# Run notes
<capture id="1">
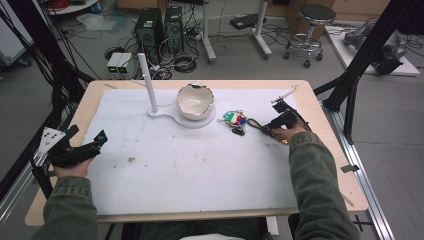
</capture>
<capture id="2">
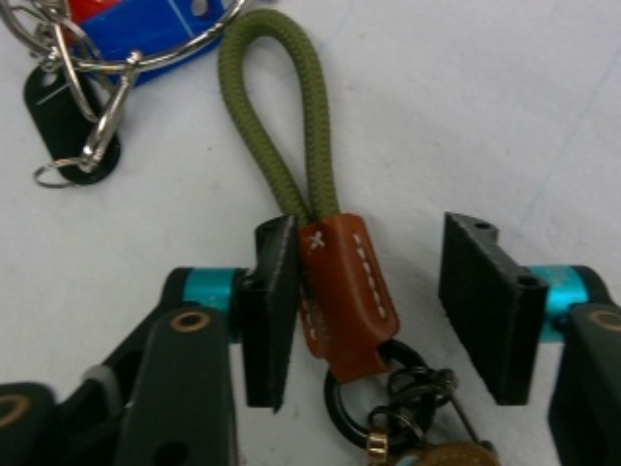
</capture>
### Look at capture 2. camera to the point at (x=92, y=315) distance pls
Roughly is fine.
0.13 metres

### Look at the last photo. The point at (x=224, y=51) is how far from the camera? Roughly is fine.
0.12 metres

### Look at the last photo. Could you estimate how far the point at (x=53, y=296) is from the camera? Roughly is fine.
0.14 metres

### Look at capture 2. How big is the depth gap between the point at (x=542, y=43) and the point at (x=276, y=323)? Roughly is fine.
0.04 metres

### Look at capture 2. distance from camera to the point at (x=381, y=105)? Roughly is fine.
0.12 metres

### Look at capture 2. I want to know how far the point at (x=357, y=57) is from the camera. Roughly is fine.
0.12 metres

